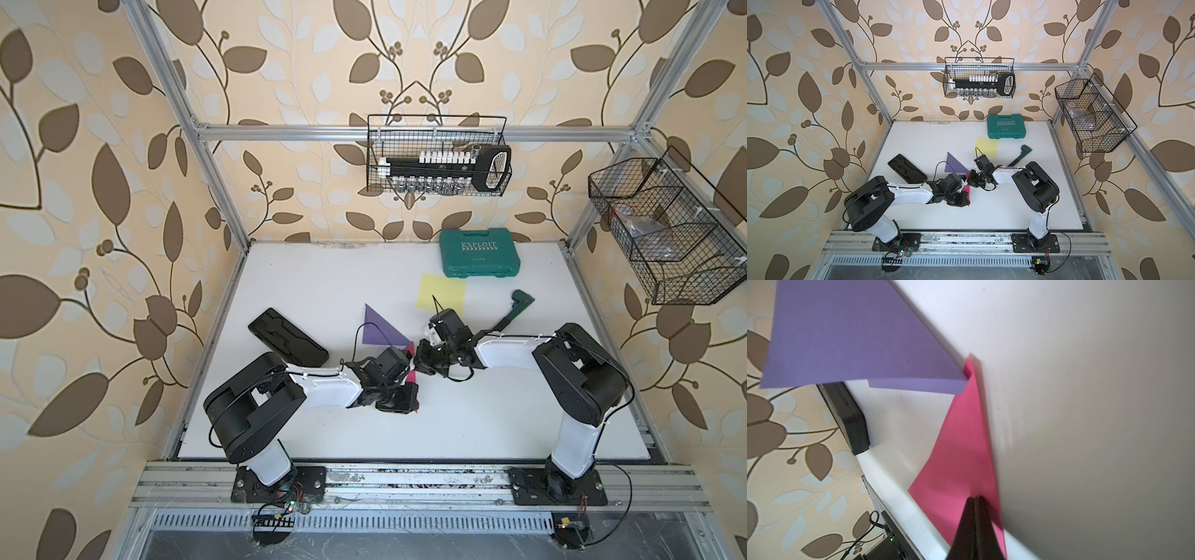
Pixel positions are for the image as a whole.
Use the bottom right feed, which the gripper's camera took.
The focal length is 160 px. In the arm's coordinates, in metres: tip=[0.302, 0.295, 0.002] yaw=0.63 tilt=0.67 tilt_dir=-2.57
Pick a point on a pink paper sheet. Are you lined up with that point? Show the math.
Pink paper sheet: pixel (960, 449)
Spot straight below the gripper: (975, 506)
Offset right in the picture ≈ -0.010 m
Offset up in the picture ≈ 0.035 m
Picture right, in the arm's axes = (cos(yaw), sin(yaw)) = (cos(0.63), sin(0.63)) = (0.808, 0.589)
Picture up, in the arm's axes = (-sin(yaw), cos(yaw)) = (-0.589, 0.808)
Move = offset right × picture right + offset up × picture up = -0.010 × (0.808, 0.589) + 0.035 × (-0.589, 0.808) = (-0.029, 0.022) m
Goal = tip + move = (0.302, 0.295) + (-0.029, 0.022) = (0.273, 0.317) m
Length of the move = √((-0.029)² + 0.022²) = 0.036 m
Lined up (within 0.02 m)? 0.036 ≥ 0.02, so no
